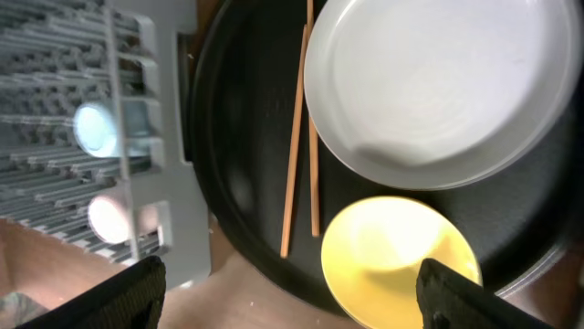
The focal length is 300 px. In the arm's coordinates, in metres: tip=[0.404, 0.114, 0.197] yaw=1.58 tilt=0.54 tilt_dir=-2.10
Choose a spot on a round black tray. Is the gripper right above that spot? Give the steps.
Round black tray: at (514, 213)
Going straight down, the gripper lands at: (387, 173)
Error right in the image ≈ 0.095 m
Error up in the image ≈ -0.024 m
Image right, in the arm's axes = (cos(yaw), sin(yaw)) = (cos(1.58), sin(1.58)) = (-0.009, 1.000)
Image up, in the arm's axes = (-sin(yaw), cos(yaw)) = (-1.000, -0.009)
Move = error right · image right + error up · image up = 0.095 · (-0.009, 1.000) + (-0.024) · (-1.000, -0.009) = (0.023, 0.095) m
Target = tip + move = (0.404, 0.114) + (0.023, 0.095) = (0.427, 0.209) m
Distance to move = √(0.023² + 0.095²) = 0.098 m
Lined up (within 0.02 m)? 0.098 ≥ 0.02, so no
